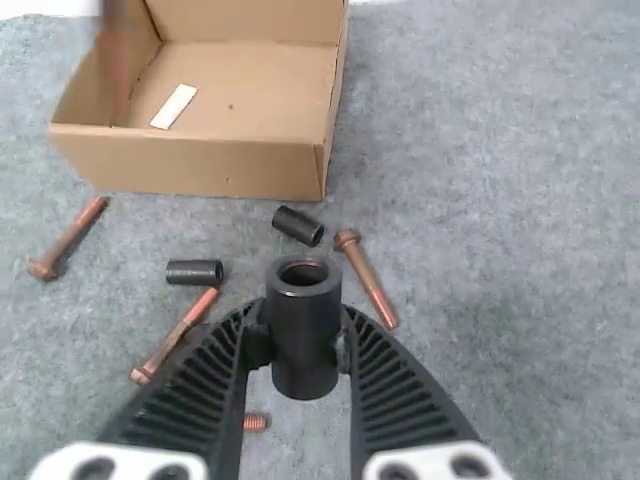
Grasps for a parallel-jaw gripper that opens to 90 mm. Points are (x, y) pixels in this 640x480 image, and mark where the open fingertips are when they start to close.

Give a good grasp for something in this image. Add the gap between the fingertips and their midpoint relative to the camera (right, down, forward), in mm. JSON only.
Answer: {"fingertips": [[166, 321], [209, 333]], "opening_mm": 31, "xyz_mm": [-93, 57, 297]}

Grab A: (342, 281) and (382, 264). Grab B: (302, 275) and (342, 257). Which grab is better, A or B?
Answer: A

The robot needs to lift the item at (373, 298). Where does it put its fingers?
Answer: [[345, 292], [387, 270]]

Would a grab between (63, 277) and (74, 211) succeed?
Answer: No

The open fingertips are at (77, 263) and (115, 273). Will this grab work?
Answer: No

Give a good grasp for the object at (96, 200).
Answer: [[55, 233], [92, 243]]

